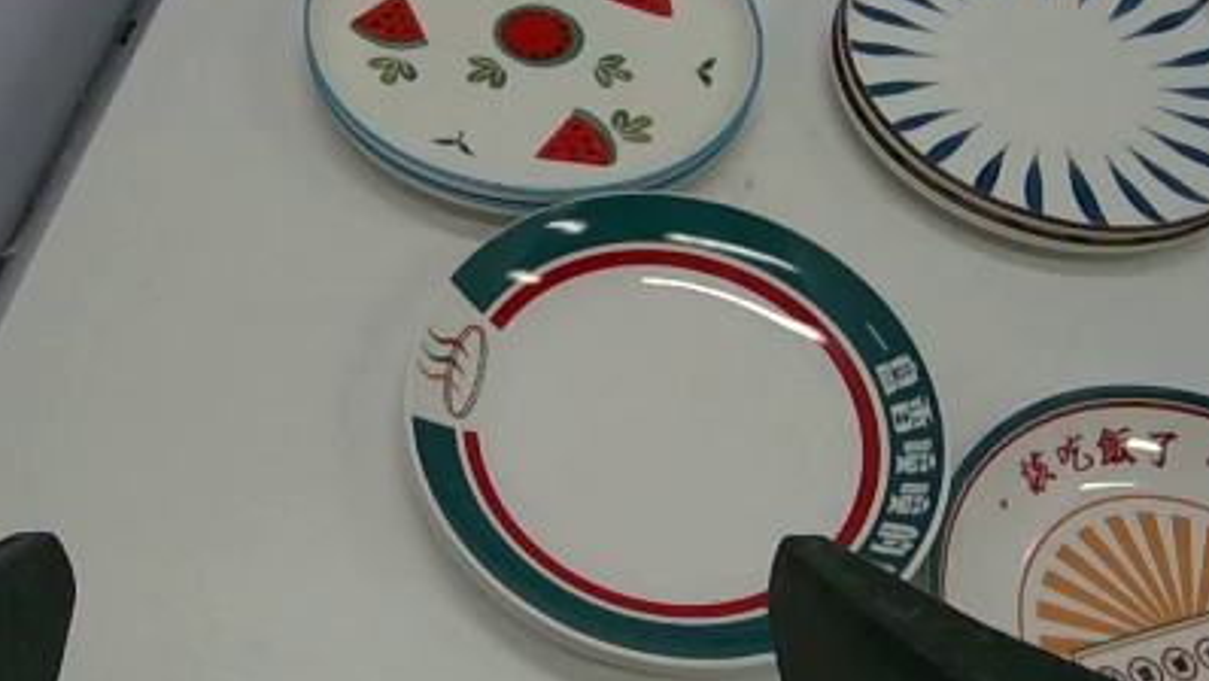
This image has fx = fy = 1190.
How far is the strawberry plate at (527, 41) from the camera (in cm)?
53.7
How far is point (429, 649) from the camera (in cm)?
41.0
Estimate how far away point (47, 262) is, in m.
0.487
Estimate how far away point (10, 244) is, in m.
0.505
